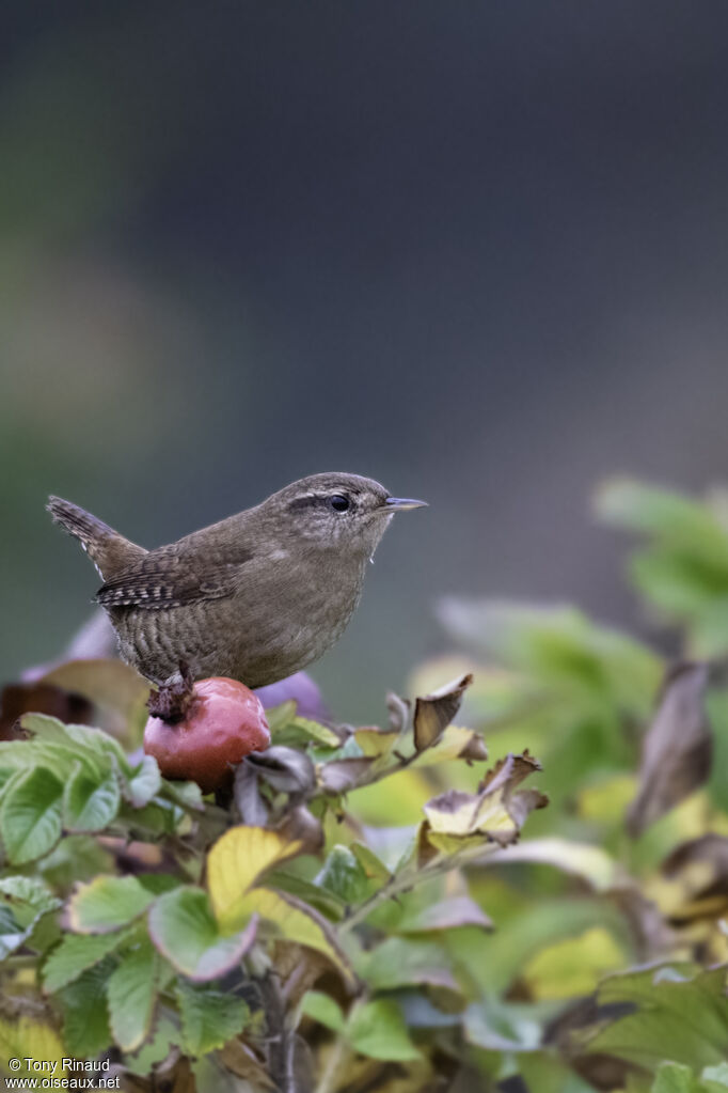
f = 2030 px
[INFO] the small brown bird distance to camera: 16.7 inches
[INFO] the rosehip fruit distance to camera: 14.9 inches
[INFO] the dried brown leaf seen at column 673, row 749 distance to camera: 20.7 inches
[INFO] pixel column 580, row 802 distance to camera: 23.6 inches
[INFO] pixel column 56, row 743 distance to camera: 15.8 inches
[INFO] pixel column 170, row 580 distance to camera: 16.9 inches
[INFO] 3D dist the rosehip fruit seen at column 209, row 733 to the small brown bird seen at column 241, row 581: 2.1 inches
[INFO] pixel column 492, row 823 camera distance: 15.7 inches
